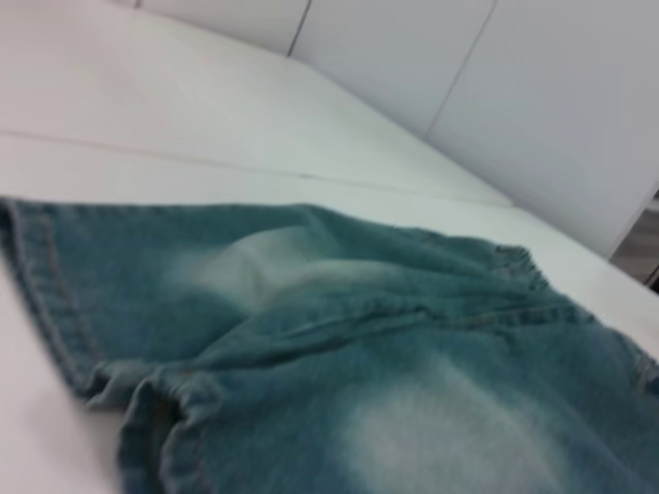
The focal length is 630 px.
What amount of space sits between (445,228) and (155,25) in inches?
24.80

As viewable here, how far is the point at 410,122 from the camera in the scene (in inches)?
46.75

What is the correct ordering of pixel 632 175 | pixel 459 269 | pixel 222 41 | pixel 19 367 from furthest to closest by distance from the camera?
pixel 222 41 > pixel 632 175 > pixel 459 269 > pixel 19 367

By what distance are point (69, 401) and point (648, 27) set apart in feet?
3.158

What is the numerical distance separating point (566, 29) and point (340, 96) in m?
0.404

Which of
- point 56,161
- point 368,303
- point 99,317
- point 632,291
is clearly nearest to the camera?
point 99,317

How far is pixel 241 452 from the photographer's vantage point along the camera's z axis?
254 mm

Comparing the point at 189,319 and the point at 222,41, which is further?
the point at 222,41

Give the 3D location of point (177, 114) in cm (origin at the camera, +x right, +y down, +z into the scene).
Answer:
(-15.0, -14.1, 65.2)

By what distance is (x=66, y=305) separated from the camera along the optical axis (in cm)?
30.0

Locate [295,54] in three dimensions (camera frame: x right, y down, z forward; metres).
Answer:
(-0.062, -0.432, 1.383)

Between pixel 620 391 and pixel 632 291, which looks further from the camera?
pixel 632 291

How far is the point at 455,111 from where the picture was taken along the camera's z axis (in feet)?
3.690

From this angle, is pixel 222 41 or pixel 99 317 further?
pixel 222 41

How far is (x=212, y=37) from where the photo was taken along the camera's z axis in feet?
3.812

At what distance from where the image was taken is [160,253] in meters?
0.379

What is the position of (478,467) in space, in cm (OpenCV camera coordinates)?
(7.8, 11.0, 31.9)

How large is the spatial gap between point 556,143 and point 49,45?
2.432ft

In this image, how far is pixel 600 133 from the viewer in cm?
96.3

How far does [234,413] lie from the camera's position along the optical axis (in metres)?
0.255

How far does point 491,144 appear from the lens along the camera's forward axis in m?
1.078

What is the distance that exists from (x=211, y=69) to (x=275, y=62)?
340mm

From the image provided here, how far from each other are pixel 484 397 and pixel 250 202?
25.1cm
